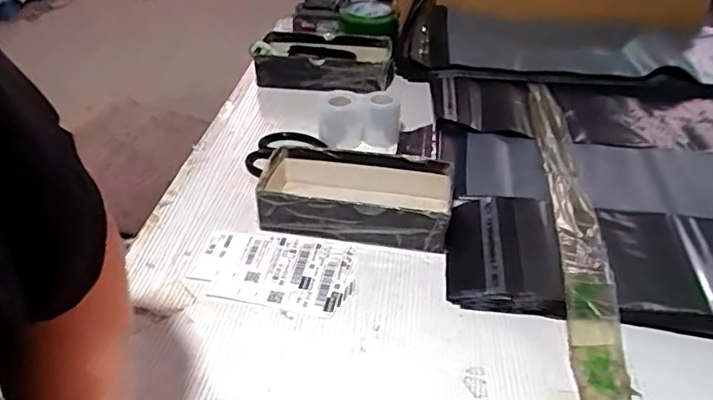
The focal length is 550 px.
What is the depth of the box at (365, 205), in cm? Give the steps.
Edge pixels: (256, 184), (451, 207)
Actual size: about 23.2 cm
Size in pixels = sqrt((451 - 256)^2 + (207 - 184)^2) = 196 px
Distance = focal length * actual size / size in pixels = 550 * 23.2 / 196 = 65.1 cm
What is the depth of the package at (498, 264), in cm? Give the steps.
Edge pixels: (507, 197), (507, 313)
Actual size: about 12.6 cm
Size in pixels = 313 - 197 = 116 px
Distance = focal length * actual size / size in pixels = 550 * 12.6 / 116 = 59.7 cm
